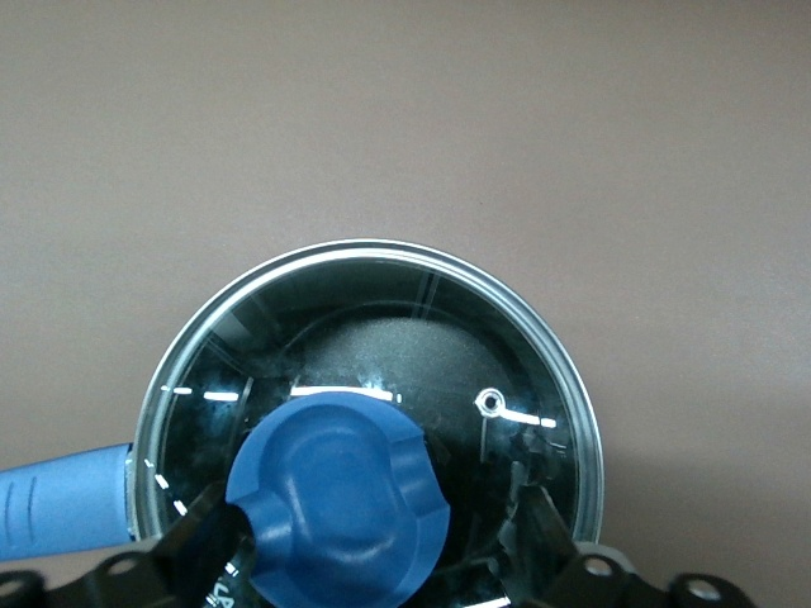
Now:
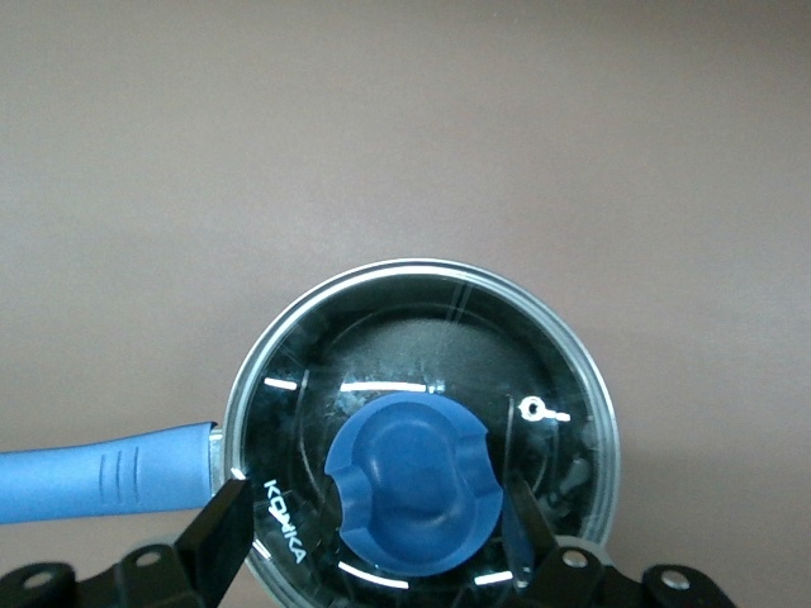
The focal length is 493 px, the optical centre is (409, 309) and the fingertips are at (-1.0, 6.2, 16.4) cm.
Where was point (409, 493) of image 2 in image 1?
[340, 518]
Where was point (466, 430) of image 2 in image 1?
[397, 433]
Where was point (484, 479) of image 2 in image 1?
[426, 494]
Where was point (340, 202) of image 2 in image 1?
[296, 191]
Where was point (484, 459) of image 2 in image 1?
[426, 468]
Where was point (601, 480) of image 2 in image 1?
[582, 485]
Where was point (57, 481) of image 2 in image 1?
out of view
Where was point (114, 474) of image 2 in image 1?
[3, 510]
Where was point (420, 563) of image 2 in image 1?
[351, 607]
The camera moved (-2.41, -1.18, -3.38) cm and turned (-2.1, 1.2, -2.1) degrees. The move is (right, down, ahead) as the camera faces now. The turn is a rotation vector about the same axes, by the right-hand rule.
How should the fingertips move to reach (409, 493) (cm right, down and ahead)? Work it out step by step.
In image 1: (340, 518)
Lens distortion: small
Without the rotation = (340, 518) rotated by (2.1, -1.2, 2.1) degrees = (323, 495)
Shift in x = 323 - 409 = -86 px
Pixels from centre = 323 - 409 = -86 px
Depth = (focal length * move right - pixels from centre * move ahead) / shift = (493 * (-2.41) - (-86) * (-3.38)) / (-86) = (-1188.13 - 290.68) / (-86) = -1478.81 / (-86) = 17.2 cm
Right of the camera = (x - centre x) * depth / focal length = (409 - 409) * 17.2 / 493 = 0.0 cm
Down from the camera = (y - centre y) * depth / focal length = (493 - 309) * 17.2 / 493 = 6.4 cm
From the fingertips = (right, down, depth) - fingertips = (0.0, 6.4, 17.2) - (-1.0, 6.2, 16.4) = (1.0, 0.2, 0.8) cm
Would the fingertips close on that exact spot? maybe
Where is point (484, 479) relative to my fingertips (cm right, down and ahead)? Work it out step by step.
In image 1: (426, 494)
Lens distortion: small
Without the rotation = (426, 494) rotated by (2.1, -1.2, 2.1) degrees = (409, 474)
Shift in x = 409 - 484 = -75 px
Pixels from centre = 409 - 409 = 0 px
Depth = (focal length * move right - pixels from centre * move ahead) / shift = (493 * (-2.41) - 0 * (-3.38)) / (-75) = (-1188.13 - 0) / (-75) = -1188.13 / (-75) = 15.8 cm
Right of the camera = (x - centre x) * depth / focal length = (484 - 409) * 15.8 / 493 = 2.4 cm
Down from the camera = (y - centre y) * depth / focal length = (479 - 309) * 15.8 / 493 = 5.4 cm
From the fingertips = (right, down, depth) - fingertips = (2.4, 5.4, 15.8) - (-1.0, 6.2, 16.4) = (3.4, -0.8, -0.6) cm
Would the fingertips close on that exact spot? maybe
